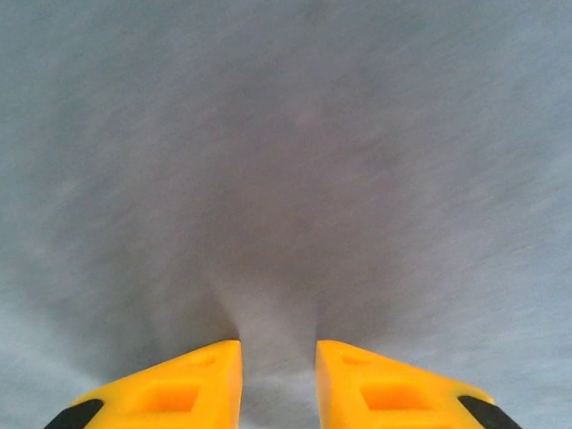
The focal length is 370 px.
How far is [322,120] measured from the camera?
2.94 inches

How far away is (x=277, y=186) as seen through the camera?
0.257 feet

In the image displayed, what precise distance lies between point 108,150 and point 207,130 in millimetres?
20

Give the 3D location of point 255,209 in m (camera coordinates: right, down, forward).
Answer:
(-0.007, -0.001, 0.079)

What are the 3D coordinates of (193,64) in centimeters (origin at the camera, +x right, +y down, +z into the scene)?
(-1.7, -2.8, 6.8)

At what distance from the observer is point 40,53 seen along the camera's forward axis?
0.064m

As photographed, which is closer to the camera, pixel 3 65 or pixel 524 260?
pixel 3 65

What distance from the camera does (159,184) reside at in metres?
0.075

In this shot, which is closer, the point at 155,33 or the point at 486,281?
the point at 155,33

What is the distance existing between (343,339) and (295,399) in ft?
0.074

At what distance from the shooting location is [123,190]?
7.4 cm

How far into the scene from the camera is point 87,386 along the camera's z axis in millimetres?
90

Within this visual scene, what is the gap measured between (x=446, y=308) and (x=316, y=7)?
76 mm

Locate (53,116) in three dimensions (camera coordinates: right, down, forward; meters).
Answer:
(-0.044, -0.019, 0.068)

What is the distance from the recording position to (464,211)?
86 mm

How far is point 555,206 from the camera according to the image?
8.8 centimetres

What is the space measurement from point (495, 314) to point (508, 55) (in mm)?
63

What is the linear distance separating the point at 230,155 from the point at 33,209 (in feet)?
0.137

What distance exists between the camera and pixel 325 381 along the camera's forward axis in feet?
0.254

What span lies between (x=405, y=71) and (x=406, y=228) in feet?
0.110

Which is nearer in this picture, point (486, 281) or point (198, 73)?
point (198, 73)
